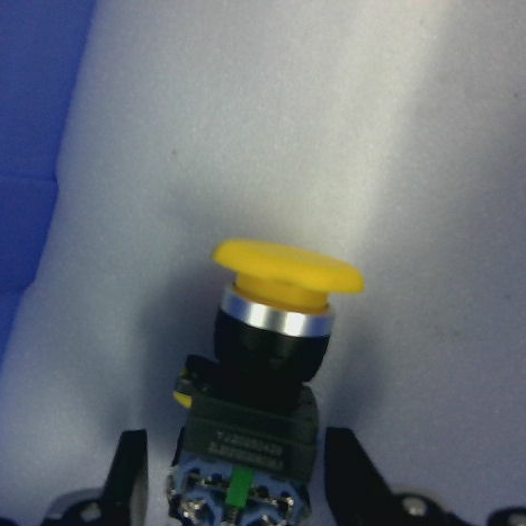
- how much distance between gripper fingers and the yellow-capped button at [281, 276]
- roughly 2.7 in
